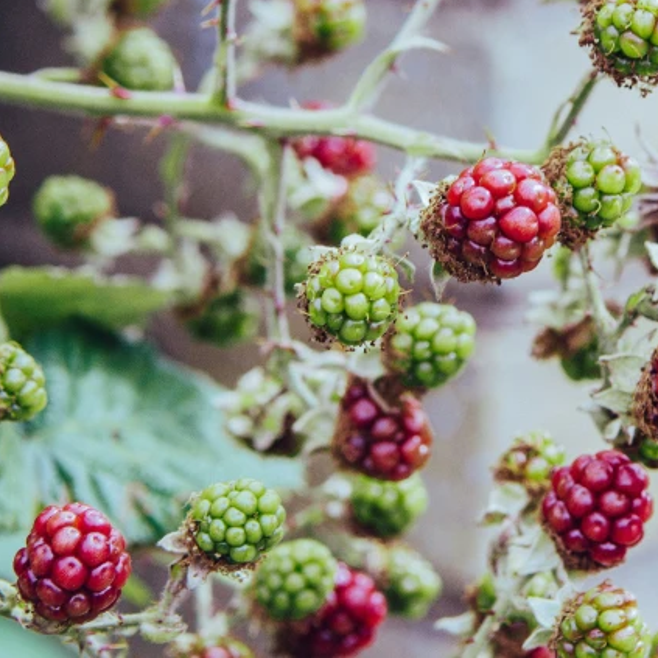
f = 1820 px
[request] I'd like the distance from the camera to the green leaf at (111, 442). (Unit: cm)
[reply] 26.8 cm
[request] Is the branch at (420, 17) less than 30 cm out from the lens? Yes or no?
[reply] yes
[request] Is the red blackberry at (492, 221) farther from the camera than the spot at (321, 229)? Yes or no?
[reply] no
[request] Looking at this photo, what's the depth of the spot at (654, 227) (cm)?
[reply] 22.2 cm
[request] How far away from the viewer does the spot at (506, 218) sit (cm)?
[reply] 18.8 cm
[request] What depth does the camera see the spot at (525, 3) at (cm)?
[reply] 31.0 cm
